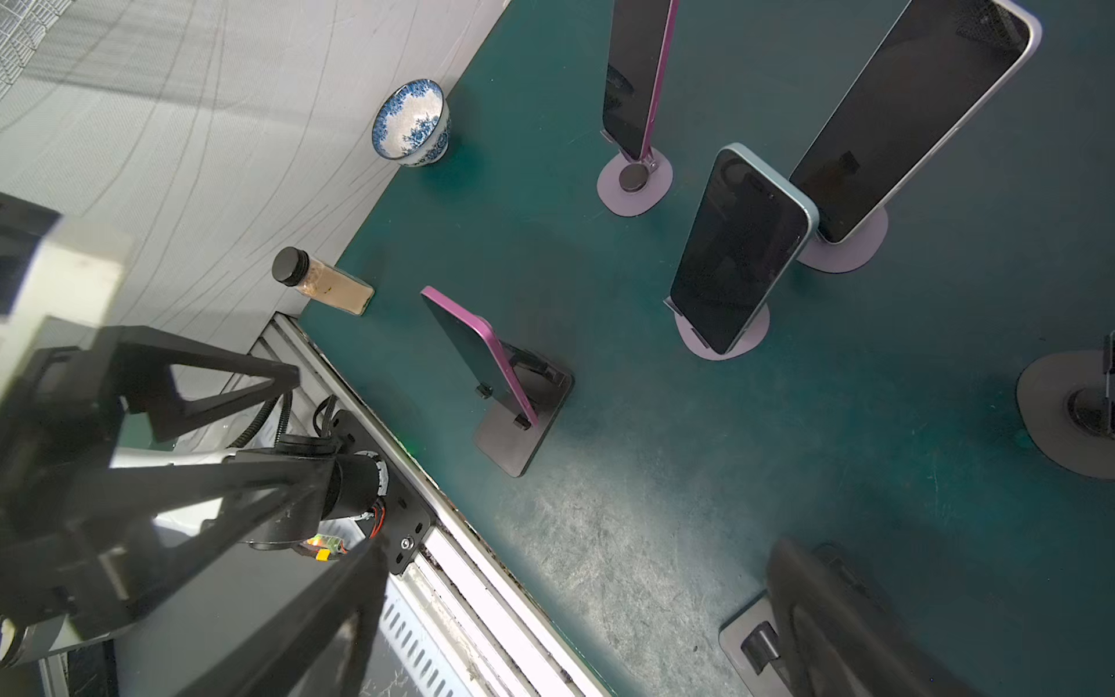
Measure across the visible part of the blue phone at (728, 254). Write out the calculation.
Physical size ~ 7.0 cm
Opposite edges: (689, 233), (776, 281)
Size in pixels = sqrt((776 - 689)**2 + (281 - 233)**2) = 99 px
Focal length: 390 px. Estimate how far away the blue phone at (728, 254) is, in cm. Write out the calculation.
Distance from the camera = focal length * physical size / size in pixels = 390 * 7.0 / 99 = 27.6 cm
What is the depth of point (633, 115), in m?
0.357
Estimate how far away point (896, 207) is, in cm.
35.5
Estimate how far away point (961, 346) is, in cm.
31.2
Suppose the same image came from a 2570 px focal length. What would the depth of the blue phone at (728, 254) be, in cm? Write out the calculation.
Distance from the camera = focal length * physical size / size in pixels = 2570 * 7.0 / 99 = 181.7 cm
